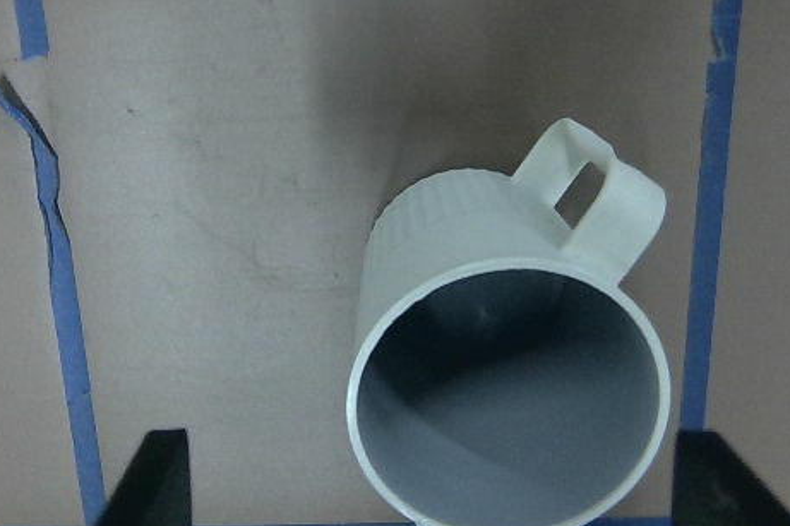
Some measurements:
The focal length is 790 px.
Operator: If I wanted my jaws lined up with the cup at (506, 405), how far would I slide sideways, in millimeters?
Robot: 32 mm right.
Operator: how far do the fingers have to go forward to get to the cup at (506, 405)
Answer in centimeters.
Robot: 8.5 cm.
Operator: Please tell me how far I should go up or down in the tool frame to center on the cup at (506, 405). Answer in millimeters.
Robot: 27 mm down.
